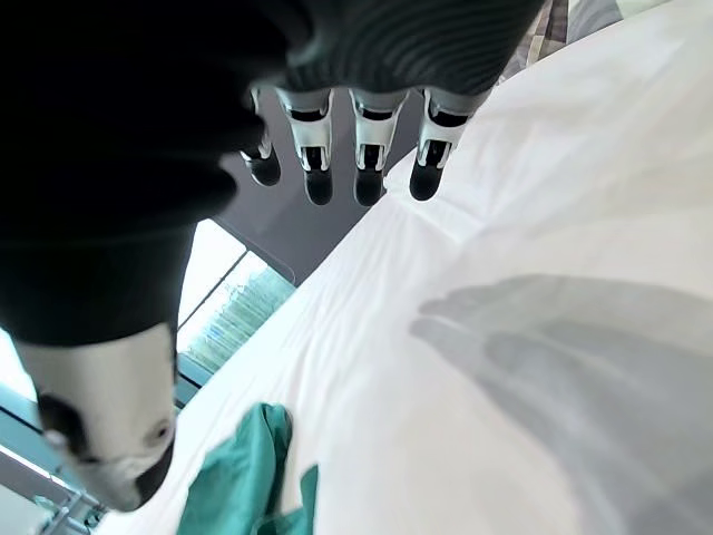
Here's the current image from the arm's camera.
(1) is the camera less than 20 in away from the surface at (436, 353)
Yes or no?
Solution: Yes.
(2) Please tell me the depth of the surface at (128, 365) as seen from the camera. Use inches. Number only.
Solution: 2.3
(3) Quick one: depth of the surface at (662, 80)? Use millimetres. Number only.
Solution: 252
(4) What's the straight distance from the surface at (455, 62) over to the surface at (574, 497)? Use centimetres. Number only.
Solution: 16.1
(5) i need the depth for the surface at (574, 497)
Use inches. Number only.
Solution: 5.2
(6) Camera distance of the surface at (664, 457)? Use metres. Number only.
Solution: 0.120
